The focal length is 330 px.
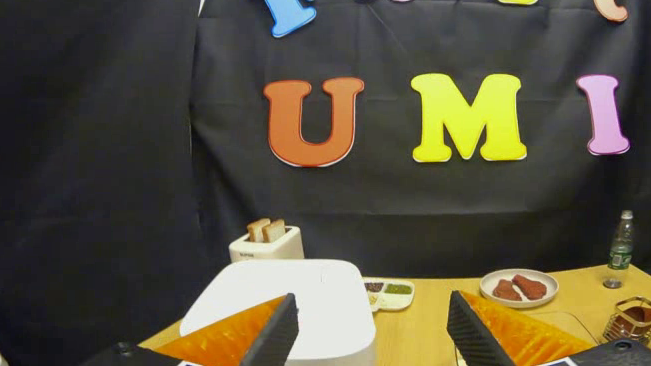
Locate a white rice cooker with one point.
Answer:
(303, 329)

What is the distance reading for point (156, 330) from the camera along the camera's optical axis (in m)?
0.827

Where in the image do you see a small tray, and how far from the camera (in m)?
[391,292], 0.742 m

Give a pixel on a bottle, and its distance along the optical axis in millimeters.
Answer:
(620, 249), 501 millimeters

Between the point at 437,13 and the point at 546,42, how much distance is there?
1.268 feet

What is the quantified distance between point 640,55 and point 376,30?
98.6 centimetres

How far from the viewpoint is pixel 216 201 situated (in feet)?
3.490

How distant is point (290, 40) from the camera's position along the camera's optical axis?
960 millimetres

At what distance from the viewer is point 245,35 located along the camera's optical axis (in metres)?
0.984

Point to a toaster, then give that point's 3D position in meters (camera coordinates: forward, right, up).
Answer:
(266, 242), at (0.767, -0.148, -0.166)

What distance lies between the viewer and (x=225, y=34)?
3.232 ft

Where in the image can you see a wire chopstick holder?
[627, 325]

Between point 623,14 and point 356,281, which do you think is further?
point 623,14

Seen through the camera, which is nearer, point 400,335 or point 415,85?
point 400,335

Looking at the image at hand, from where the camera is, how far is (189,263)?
3.227 ft

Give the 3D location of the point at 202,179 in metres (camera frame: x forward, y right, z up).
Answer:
(1.042, -0.425, 0.007)

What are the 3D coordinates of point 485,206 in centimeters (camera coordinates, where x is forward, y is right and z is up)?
(86.0, 47.0, -8.7)

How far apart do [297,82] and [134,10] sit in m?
0.625

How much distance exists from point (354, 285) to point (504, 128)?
726mm

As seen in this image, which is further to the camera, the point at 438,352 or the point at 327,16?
the point at 327,16

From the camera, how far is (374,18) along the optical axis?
0.890 meters

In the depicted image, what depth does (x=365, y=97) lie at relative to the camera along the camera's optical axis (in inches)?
36.82
